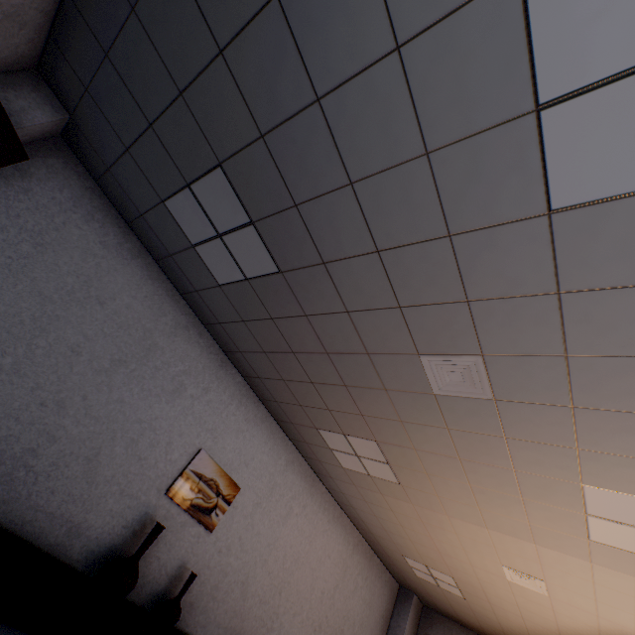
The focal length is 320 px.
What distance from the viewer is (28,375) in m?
2.97

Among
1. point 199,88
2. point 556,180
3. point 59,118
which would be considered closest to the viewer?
point 556,180

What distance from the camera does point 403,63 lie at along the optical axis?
1559 mm

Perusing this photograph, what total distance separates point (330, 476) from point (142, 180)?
5.24 metres

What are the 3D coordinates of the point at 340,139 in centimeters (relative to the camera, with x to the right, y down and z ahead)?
(14, -108, 193)

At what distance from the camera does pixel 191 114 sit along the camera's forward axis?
234 cm

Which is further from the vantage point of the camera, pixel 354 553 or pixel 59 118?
pixel 354 553

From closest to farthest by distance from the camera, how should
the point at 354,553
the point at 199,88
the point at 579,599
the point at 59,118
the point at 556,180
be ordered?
the point at 556,180, the point at 199,88, the point at 59,118, the point at 579,599, the point at 354,553

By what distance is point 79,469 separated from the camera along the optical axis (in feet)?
10.6

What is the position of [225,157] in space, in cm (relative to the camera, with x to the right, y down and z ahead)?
(-70, -123, 243)

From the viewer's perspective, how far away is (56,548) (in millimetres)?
3049

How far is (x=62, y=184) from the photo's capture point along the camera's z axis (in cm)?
326

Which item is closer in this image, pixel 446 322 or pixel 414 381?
pixel 446 322

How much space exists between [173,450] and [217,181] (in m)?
3.24

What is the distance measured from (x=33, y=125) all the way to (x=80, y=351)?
2.11 m

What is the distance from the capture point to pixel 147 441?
12.2ft

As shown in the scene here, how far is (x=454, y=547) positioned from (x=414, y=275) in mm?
4869

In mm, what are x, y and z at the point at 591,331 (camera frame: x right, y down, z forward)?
(1652, 87, 1912)

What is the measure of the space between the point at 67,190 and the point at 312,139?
2864 millimetres

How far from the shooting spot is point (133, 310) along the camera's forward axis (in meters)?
3.70

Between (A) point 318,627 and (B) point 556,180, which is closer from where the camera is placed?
(B) point 556,180

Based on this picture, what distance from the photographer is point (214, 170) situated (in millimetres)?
2559

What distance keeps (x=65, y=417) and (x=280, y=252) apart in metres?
2.71
